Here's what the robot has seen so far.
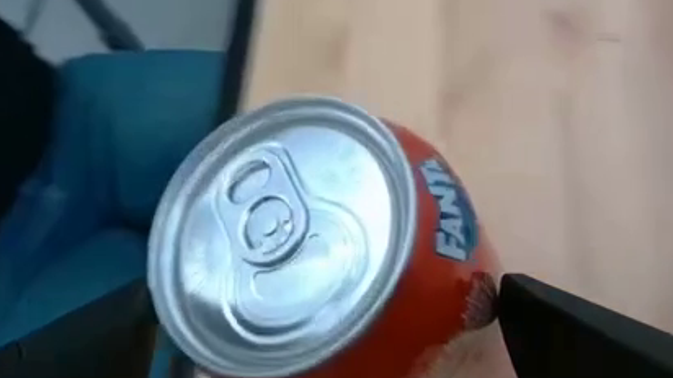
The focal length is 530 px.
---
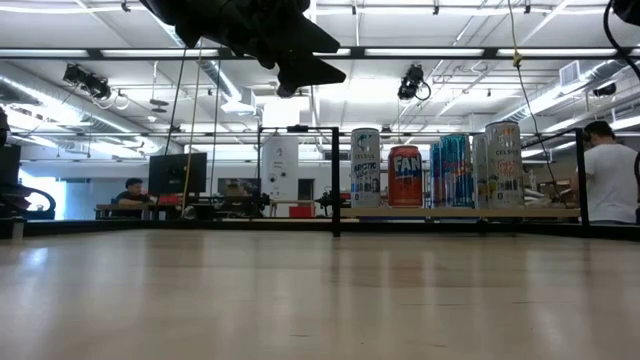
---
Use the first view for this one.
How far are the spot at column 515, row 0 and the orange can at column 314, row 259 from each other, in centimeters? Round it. 20 cm
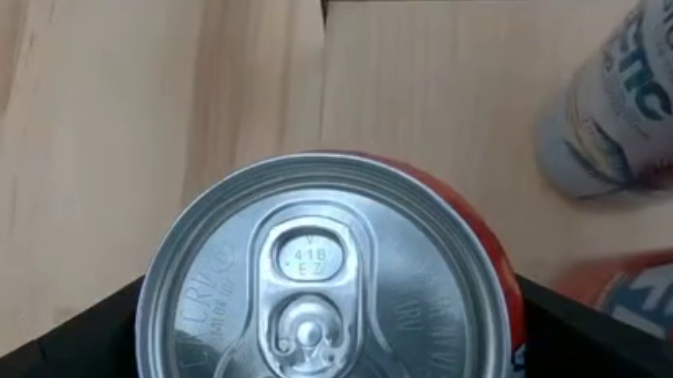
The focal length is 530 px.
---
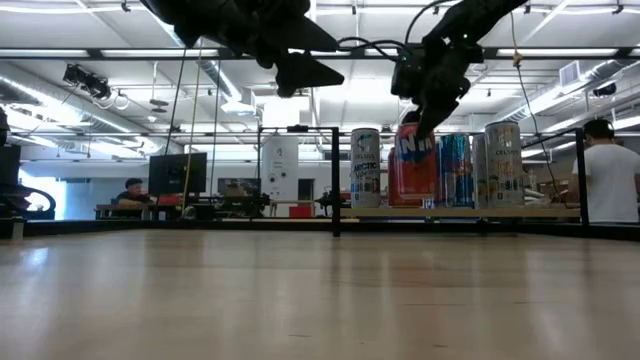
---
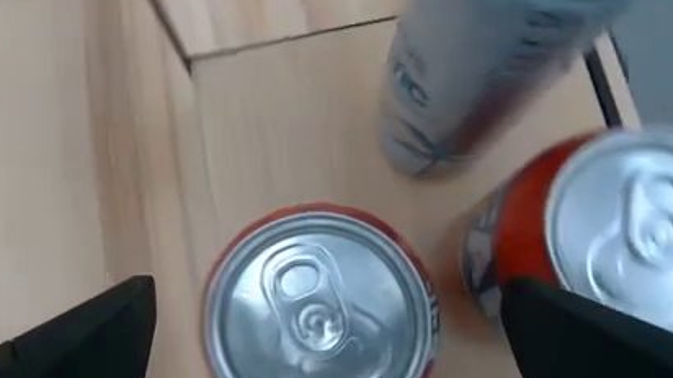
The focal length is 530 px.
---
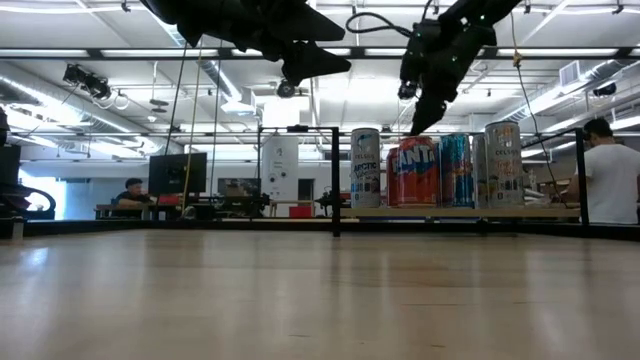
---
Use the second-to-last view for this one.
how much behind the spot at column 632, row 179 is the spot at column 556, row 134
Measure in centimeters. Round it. 13 cm
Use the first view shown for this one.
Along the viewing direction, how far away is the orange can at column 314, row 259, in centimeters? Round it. 9 cm
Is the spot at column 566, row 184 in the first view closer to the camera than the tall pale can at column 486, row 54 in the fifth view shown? No
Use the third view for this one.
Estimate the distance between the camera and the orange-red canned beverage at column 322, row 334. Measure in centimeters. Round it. 8 cm
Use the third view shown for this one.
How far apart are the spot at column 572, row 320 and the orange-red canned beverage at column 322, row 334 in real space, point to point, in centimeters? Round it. 4 cm
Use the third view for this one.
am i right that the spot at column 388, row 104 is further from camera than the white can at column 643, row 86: Yes
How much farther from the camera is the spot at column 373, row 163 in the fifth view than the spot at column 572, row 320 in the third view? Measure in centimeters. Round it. 18 cm
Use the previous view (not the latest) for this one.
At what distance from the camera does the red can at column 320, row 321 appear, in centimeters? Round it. 13 cm
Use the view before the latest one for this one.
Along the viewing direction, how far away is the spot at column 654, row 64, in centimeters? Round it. 126 cm
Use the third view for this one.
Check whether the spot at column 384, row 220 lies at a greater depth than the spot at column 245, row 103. No
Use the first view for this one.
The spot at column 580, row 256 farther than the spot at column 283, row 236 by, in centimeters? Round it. 10 cm
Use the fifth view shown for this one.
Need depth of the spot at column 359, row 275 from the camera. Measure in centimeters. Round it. 13 cm
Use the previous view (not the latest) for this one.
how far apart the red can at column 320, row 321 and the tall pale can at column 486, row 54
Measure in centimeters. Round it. 8 cm
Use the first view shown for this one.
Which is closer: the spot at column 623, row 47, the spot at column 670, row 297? The spot at column 670, row 297
